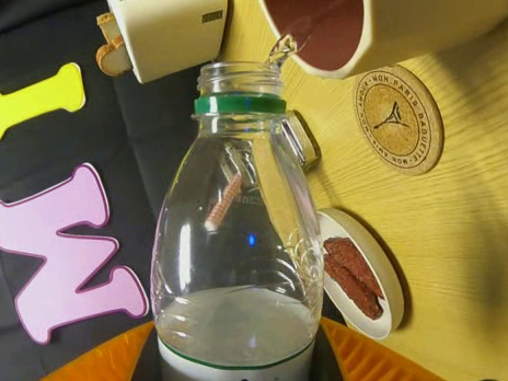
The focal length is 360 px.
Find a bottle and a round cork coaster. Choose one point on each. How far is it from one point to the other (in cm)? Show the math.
Bottle: at (239, 250), depth ~ 10.2 cm
Round cork coaster: at (394, 105), depth ~ 26.3 cm
Gap in the image plane ~ 15.2 cm
Depth gap = 26.3 - 10.2 = 16.1 cm
Total distance = sqrt(gap in the image plane**2 + depth gap**2) = sqrt(15.2**2 + 16.1**2) = 22.1 cm
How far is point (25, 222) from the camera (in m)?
0.661
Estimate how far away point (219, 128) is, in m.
0.109
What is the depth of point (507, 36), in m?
0.144
